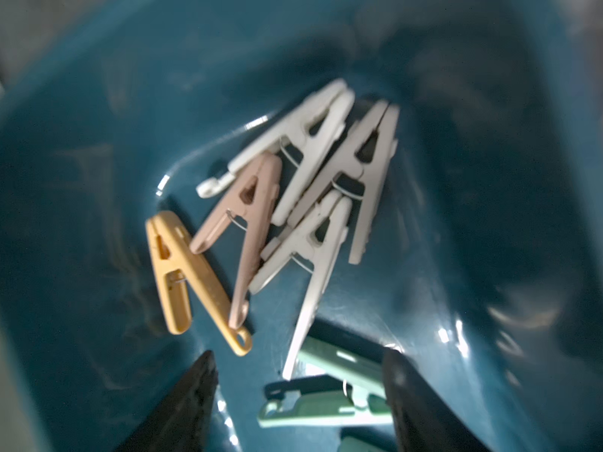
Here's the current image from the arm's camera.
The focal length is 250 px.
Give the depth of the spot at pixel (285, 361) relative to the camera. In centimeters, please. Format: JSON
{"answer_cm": 12.9}

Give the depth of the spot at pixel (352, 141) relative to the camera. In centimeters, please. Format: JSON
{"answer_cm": 9.5}

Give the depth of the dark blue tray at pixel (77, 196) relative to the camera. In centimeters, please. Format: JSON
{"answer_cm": 10.2}

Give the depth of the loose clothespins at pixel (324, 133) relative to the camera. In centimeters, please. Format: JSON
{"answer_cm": 9.7}

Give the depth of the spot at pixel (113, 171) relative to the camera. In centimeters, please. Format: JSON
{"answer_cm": 11.0}

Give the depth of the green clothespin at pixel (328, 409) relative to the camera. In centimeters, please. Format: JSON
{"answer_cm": 12.2}

